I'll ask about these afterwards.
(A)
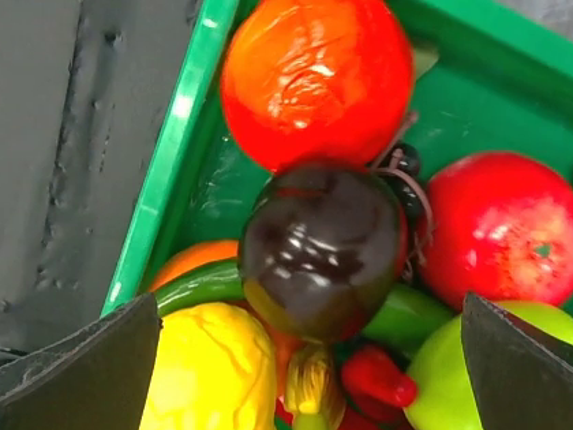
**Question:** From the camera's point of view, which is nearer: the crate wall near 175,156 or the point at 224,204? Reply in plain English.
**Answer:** In the depth comparison of the crate wall near 175,156 and the point at 224,204, the closer one is the crate wall near 175,156.

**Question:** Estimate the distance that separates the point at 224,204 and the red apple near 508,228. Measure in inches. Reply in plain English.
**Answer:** As the crow flies, the point at 224,204 to the red apple near 508,228 is 5 inches.

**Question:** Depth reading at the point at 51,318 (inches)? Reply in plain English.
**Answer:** From the lens, the point at 51,318 is about 12 inches away.

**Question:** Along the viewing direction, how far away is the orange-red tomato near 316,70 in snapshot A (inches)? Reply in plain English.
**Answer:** The distance between the lens and the orange-red tomato near 316,70 in snapshot A is 7 inches.

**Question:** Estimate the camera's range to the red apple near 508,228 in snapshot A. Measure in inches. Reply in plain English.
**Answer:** The red apple near 508,228 in snapshot A appears at a camera distance of 8 inches.

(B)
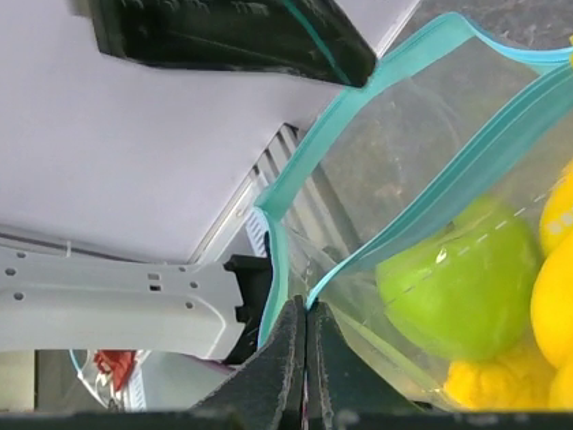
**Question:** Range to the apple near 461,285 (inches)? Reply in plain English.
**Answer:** The camera is separated from the apple near 461,285 by 10 inches.

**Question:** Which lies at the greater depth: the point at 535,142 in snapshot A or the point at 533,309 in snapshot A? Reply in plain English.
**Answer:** Seen from the camera, of the point at 535,142 in snapshot A and the point at 533,309 in snapshot A the further one is the point at 535,142 in snapshot A.

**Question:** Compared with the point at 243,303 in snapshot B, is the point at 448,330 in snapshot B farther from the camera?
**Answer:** No.

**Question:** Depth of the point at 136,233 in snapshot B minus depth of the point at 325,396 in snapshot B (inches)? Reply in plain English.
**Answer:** Depth-wise, the point at 136,233 in snapshot B exceeds the point at 325,396 in snapshot B by 27 inches.

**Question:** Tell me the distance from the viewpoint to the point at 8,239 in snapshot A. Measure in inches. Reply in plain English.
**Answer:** The range from the camera to the point at 8,239 in snapshot A is 11 inches.

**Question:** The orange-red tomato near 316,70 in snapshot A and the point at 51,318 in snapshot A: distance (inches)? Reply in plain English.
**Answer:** The orange-red tomato near 316,70 in snapshot A and the point at 51,318 in snapshot A are 8 inches apart.

